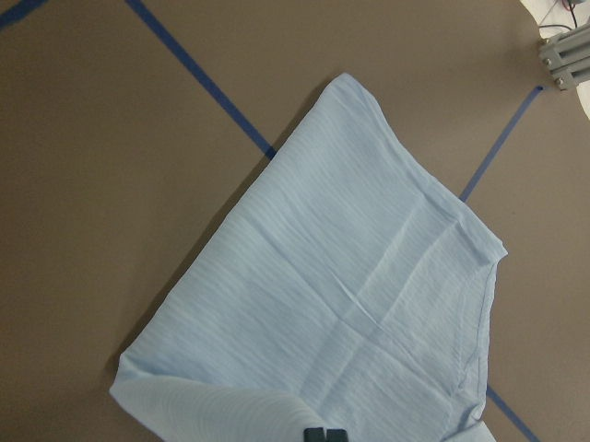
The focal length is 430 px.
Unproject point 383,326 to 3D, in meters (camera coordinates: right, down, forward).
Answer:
(0.089, 0.104, 0.431)

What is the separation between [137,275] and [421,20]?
15.85 inches

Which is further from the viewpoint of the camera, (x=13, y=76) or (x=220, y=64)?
(x=220, y=64)

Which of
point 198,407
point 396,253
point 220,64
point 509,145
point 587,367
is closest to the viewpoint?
point 198,407

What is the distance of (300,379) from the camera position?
384mm

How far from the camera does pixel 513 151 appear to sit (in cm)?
53.4

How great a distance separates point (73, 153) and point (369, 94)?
0.919 feet

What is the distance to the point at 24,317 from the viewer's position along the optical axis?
29.8 centimetres

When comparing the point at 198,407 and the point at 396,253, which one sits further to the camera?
the point at 396,253

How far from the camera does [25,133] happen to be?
30.4 cm

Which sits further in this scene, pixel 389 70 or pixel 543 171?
pixel 543 171

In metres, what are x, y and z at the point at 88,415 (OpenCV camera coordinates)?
(-0.151, 0.141, 0.312)

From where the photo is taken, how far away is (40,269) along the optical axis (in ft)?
0.997

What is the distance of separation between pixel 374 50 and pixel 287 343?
0.308 metres

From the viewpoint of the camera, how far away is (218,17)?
1.223ft

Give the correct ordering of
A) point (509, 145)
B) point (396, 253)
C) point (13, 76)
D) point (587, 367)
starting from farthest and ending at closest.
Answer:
point (587, 367)
point (509, 145)
point (396, 253)
point (13, 76)

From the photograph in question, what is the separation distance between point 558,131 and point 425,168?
0.810 ft

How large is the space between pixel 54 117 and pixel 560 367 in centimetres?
62.7

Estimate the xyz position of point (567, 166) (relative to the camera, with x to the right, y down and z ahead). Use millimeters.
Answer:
(369, -78, 581)

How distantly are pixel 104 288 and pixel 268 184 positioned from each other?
0.158 m

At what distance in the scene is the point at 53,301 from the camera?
30.6 cm

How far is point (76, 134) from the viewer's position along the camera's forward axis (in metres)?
0.319

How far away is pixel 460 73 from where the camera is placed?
1.644ft
